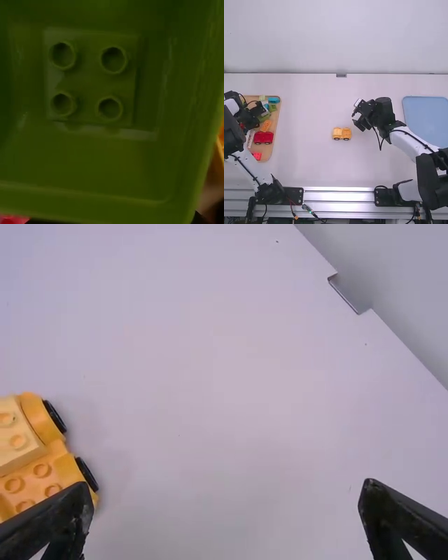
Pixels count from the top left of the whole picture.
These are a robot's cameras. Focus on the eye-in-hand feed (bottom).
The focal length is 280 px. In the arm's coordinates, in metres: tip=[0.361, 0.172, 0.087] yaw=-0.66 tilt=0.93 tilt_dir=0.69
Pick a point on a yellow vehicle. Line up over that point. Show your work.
Yellow vehicle: at (27, 452)
Going straight down, the gripper lands at: (182, 512)
Gap right in the picture: about -0.098 m
Gap up in the picture: about 0.030 m
Picture right, in the arm's axes = (cos(yaw), sin(yaw)) = (cos(-0.66), sin(-0.66)) = (0.790, -0.613)
Picture up, in the arm's axes = (-sin(yaw), cos(yaw)) = (0.613, 0.790)
Move = gap right * picture right + gap up * picture up = -0.098 * (0.790, -0.613) + 0.030 * (0.613, 0.790) = (-0.059, 0.084) m
Target = tip + move = (0.361, 0.172) + (-0.059, 0.084) = (0.302, 0.256) m
Distance to move = sqrt((-0.059)^2 + 0.084^2) = 0.103 m
Lined up before the move (within 0.02 m)? 0.103 >= 0.02, so no
